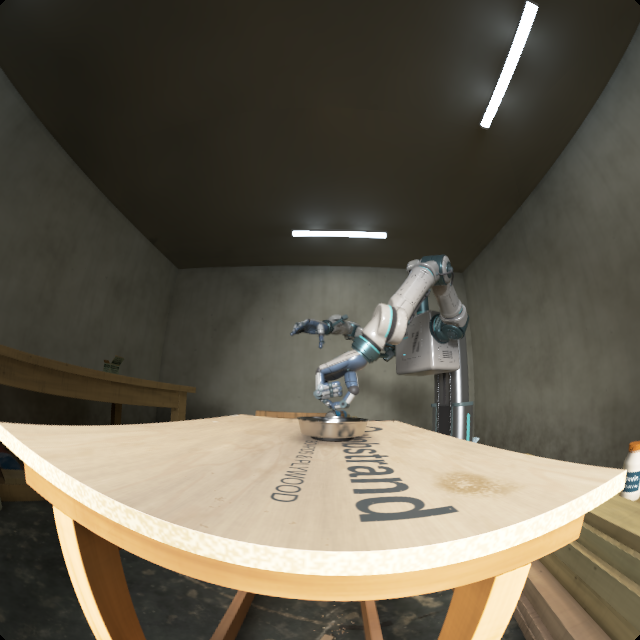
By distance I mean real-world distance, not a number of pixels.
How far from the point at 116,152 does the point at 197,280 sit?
2.639 metres

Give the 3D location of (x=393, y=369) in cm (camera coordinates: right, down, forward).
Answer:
(103.3, 69.5, 366.4)

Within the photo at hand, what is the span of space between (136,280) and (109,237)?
2.610 ft

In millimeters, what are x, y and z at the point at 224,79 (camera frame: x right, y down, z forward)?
(-685, -1725, 1309)

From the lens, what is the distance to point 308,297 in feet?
13.207

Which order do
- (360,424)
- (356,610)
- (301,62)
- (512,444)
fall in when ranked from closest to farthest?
(360,424) < (356,610) < (301,62) < (512,444)

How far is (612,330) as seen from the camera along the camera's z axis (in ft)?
3.869

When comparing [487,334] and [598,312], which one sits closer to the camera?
[598,312]

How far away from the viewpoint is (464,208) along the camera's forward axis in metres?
2.574

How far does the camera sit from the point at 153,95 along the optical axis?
4.264 feet

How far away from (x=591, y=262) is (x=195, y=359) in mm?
4925

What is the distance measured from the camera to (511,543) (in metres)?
0.094

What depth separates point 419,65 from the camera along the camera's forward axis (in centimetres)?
115.8

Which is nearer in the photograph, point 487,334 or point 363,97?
point 363,97

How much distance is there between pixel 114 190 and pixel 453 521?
3654 millimetres

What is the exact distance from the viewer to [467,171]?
6.733ft

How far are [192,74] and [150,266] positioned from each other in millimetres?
2954

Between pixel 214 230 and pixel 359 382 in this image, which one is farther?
pixel 359 382

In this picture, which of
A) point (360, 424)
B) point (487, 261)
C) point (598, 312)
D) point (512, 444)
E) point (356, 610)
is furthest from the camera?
point (487, 261)

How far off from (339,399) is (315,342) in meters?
0.869

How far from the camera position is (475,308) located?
3615mm

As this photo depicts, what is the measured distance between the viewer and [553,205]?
5.798ft

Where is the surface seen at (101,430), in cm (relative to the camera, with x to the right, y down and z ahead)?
(-31.4, 15.9, 27.6)
